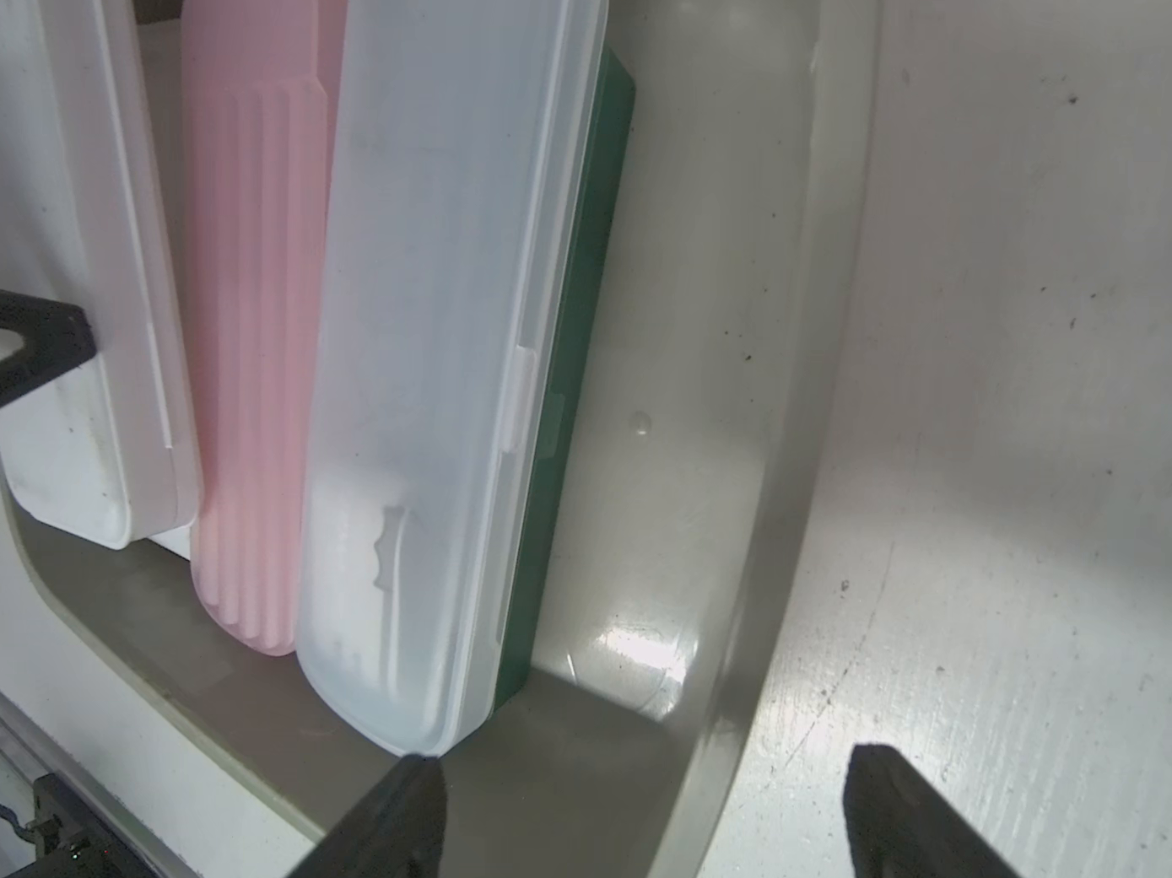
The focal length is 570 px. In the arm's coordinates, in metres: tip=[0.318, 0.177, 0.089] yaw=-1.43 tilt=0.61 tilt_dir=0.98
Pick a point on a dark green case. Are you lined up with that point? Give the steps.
Dark green case: at (553, 425)
Spot straight below the gripper: (728, 608)
Offset right in the picture ≈ -0.048 m
Offset up in the picture ≈ 0.049 m
Picture right, in the arm's axes = (cos(yaw), sin(yaw)) = (cos(-1.43), sin(-1.43)) = (0.140, -0.990)
Picture up, in the arm's axes = (-sin(yaw), cos(yaw)) = (0.990, 0.140)
Move = offset right × picture right + offset up × picture up = -0.048 × (0.140, -0.990) + 0.049 × (0.990, 0.140) = (0.042, 0.054) m
Goal = tip + move = (0.318, 0.177) + (0.042, 0.054) = (0.360, 0.231) m
Distance to move = √(0.042² + 0.054²) = 0.068 m
Lined up (within 0.02 m)? 0.068 ≥ 0.02, so no
